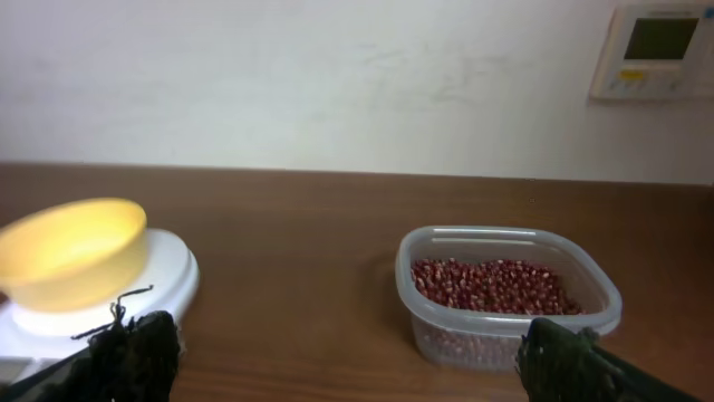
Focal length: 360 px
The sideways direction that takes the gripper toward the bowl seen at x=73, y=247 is left.
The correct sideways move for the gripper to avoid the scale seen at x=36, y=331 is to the right.
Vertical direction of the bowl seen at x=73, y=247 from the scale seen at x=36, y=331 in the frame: up
